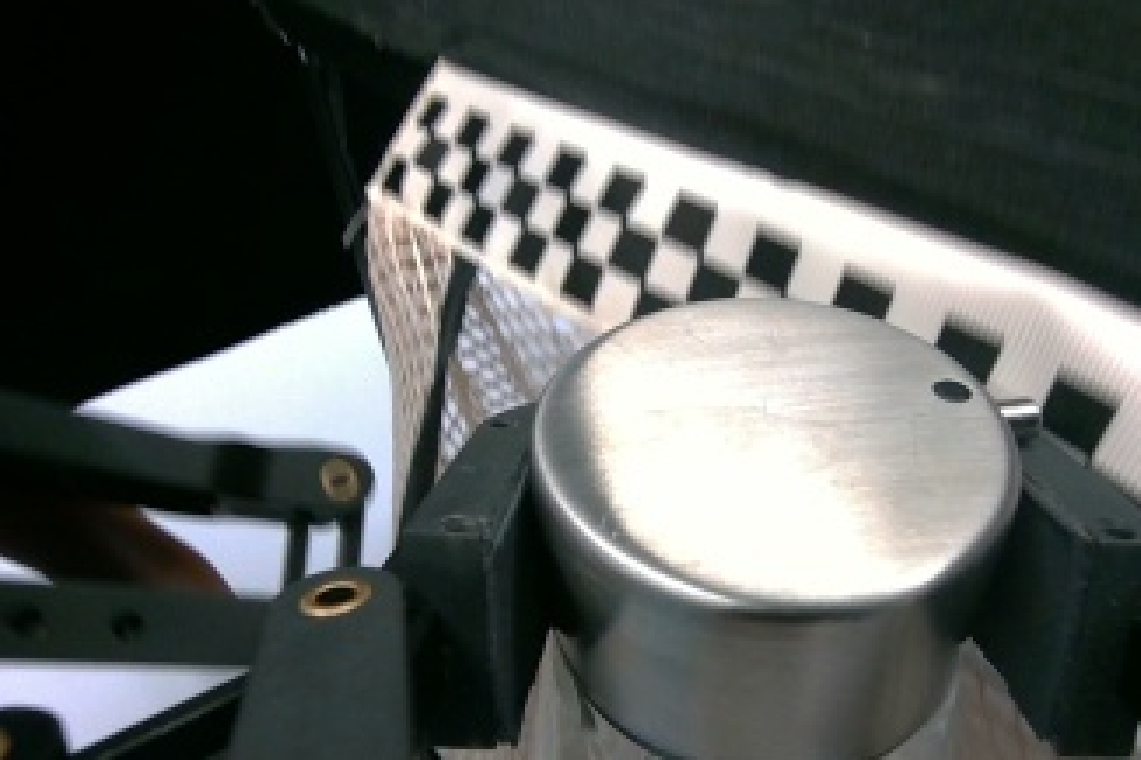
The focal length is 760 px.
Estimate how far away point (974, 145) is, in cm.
13.6
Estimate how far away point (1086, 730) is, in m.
0.072
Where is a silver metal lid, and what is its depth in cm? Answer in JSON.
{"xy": [778, 453], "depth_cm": 7.3}
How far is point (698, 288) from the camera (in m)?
0.121
